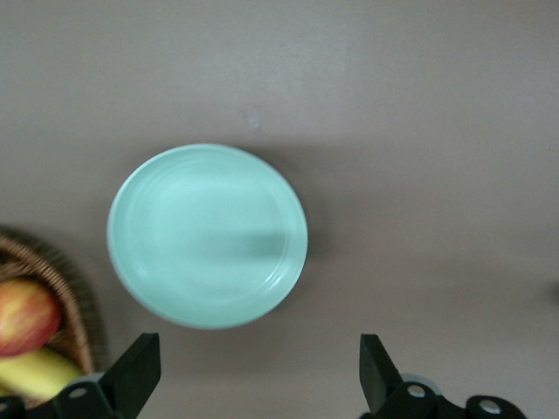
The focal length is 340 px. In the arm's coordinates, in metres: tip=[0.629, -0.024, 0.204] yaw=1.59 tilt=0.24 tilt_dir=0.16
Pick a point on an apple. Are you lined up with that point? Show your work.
Apple: at (27, 314)
Going straight down, the gripper lands at: (265, 212)
Error right in the picture: about -0.226 m
Error up in the picture: about -0.076 m
Picture right, in the arm's axes = (cos(yaw), sin(yaw)) = (cos(1.59), sin(1.59)) = (-0.019, 1.000)
Picture up, in the arm's axes = (-sin(yaw), cos(yaw)) = (-1.000, -0.019)
Move = error right * picture right + error up * picture up = -0.226 * (-0.019, 1.000) + (-0.076) * (-1.000, -0.019) = (0.080, -0.225) m
New position = tip + move = (0.629, -0.024) + (0.080, -0.225) = (0.709, -0.249) m
Length of the move = sqrt(0.080^2 + (-0.225)^2) = 0.239 m
Lined up (within 0.02 m)? 0.239 >= 0.02, so no
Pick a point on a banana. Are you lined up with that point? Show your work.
Banana: at (36, 370)
Going straight down, the gripper lands at: (265, 212)
Error right in the picture: about -0.246 m
Error up in the picture: about -0.153 m
Picture right, in the arm's axes = (cos(yaw), sin(yaw)) = (cos(1.59), sin(1.59)) = (-0.019, 1.000)
Picture up, in the arm's axes = (-sin(yaw), cos(yaw)) = (-1.000, -0.019)
Move = error right * picture right + error up * picture up = -0.246 * (-0.019, 1.000) + (-0.153) * (-1.000, -0.019) = (0.158, -0.243) m
New position = tip + move = (0.629, -0.024) + (0.158, -0.243) = (0.787, -0.267) m
Length of the move = sqrt(0.158^2 + (-0.243)^2) = 0.290 m
Lined up (within 0.02 m)? 0.290 >= 0.02, so no
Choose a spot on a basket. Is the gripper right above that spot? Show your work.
Basket: at (36, 262)
Going straight down, the gripper lands at: (265, 212)
Error right in the picture: about -0.226 m
Error up in the picture: about -0.035 m
Picture right, in the arm's axes = (cos(yaw), sin(yaw)) = (cos(1.59), sin(1.59)) = (-0.019, 1.000)
Picture up, in the arm's axes = (-sin(yaw), cos(yaw)) = (-1.000, -0.019)
Move = error right * picture right + error up * picture up = -0.226 * (-0.019, 1.000) + (-0.035) * (-1.000, -0.019) = (0.039, -0.225) m
New position = tip + move = (0.629, -0.024) + (0.039, -0.225) = (0.668, -0.249) m
Length of the move = sqrt(0.039^2 + (-0.225)^2) = 0.228 m
Lined up (within 0.02 m)? 0.228 >= 0.02, so no
